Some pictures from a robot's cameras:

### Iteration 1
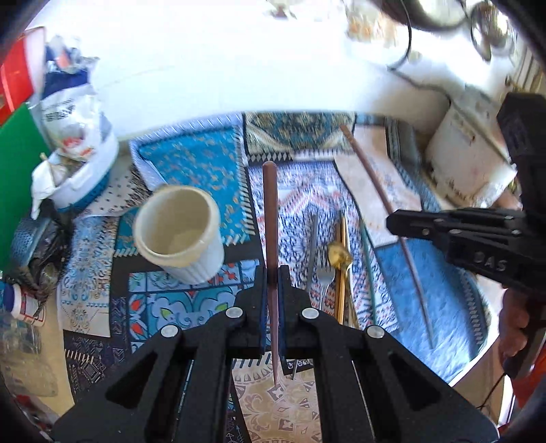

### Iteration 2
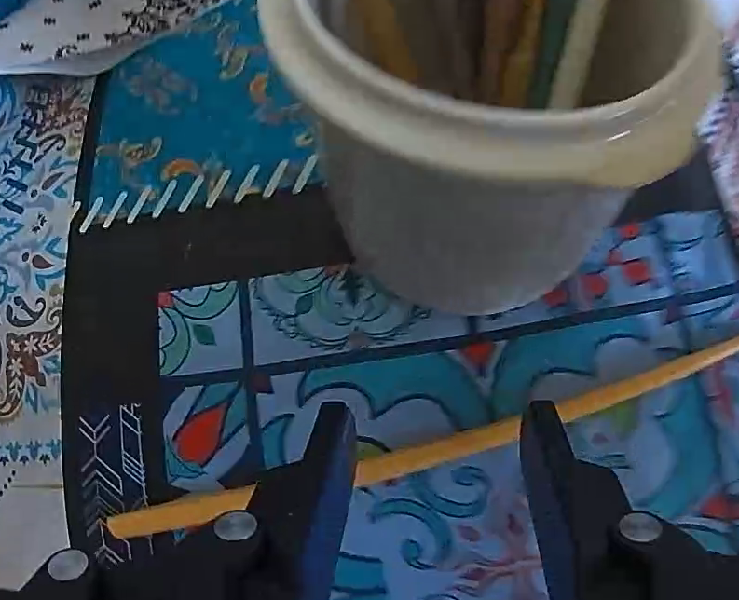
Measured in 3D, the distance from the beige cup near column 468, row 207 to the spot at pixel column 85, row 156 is 17 cm.
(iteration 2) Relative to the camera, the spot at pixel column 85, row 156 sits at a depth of 20 cm.
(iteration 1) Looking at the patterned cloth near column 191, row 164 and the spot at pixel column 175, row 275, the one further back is the patterned cloth near column 191, row 164.
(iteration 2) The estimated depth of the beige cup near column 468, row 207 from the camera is 10 cm.
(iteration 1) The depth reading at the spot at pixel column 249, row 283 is 26 cm.
